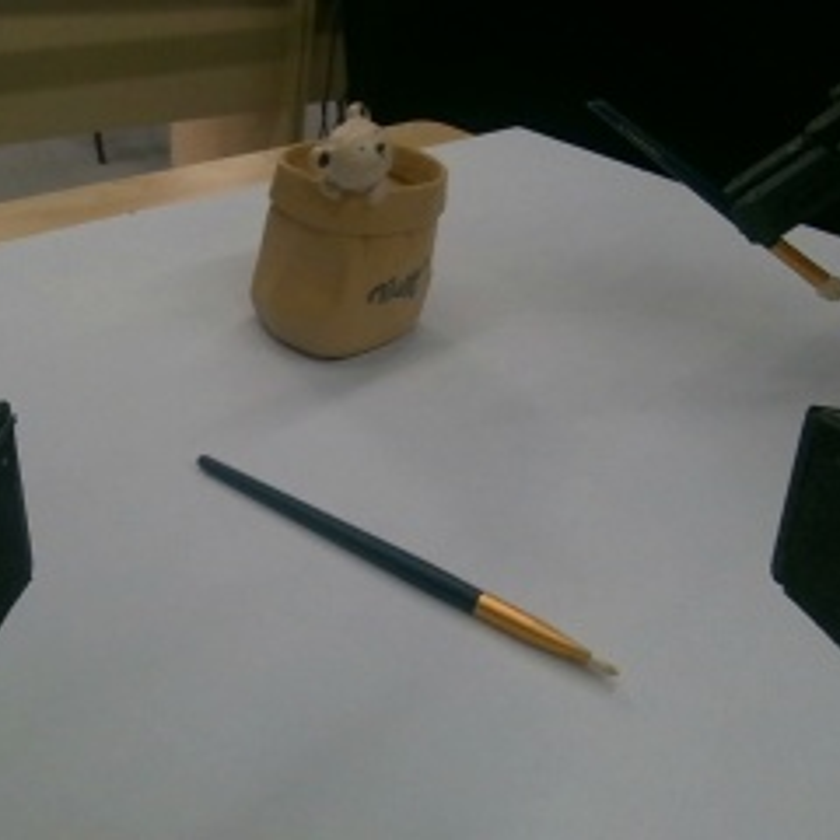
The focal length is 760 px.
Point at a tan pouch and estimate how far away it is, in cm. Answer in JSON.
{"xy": [344, 260], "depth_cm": 31.4}
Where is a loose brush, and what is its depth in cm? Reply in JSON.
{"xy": [393, 565], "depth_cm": 24.3}
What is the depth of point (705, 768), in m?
0.201
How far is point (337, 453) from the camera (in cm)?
29.1
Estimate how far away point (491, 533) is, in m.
0.264
